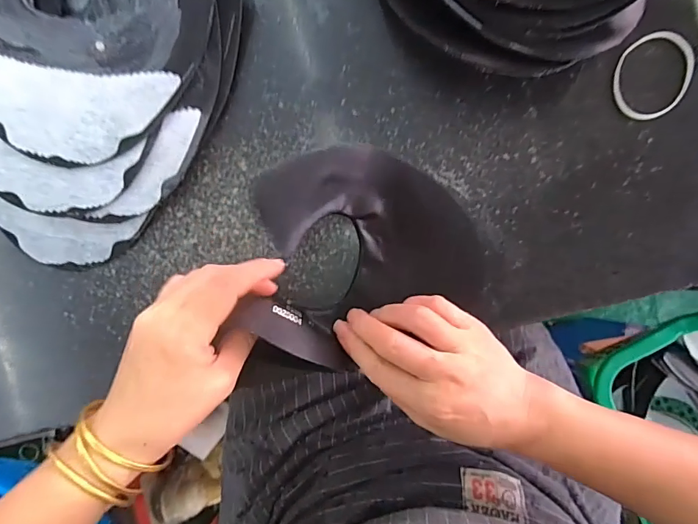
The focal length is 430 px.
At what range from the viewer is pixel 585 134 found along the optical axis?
289 millimetres

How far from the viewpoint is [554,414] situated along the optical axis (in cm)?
26.9

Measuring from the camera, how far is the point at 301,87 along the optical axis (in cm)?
30.1

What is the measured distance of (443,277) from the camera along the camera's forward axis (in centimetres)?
28.9

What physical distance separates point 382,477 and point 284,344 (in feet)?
0.59

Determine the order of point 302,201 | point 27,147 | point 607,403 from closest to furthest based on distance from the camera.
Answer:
point 302,201
point 27,147
point 607,403

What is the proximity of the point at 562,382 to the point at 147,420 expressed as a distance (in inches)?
14.47

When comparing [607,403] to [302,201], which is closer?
[302,201]

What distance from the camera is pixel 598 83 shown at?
0.29 metres

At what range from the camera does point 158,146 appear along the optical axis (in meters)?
0.29

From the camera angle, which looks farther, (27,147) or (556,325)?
(556,325)

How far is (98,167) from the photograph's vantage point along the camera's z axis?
0.28 meters

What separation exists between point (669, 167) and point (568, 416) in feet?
0.58

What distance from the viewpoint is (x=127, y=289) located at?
0.31m

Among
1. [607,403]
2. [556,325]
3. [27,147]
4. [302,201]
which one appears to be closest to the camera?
[302,201]

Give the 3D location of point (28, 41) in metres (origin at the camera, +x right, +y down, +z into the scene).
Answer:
(-0.203, -0.140, 0.270)

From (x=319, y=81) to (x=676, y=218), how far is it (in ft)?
0.85

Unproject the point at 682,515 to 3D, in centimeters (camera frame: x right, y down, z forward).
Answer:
(20.1, 15.3, 25.8)

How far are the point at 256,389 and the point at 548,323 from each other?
2.879 ft

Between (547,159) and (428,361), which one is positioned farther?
(547,159)

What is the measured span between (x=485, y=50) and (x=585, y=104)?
8.4cm

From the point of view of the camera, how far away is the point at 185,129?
288 millimetres

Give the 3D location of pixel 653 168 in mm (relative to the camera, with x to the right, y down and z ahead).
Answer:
(204, -63, 286)
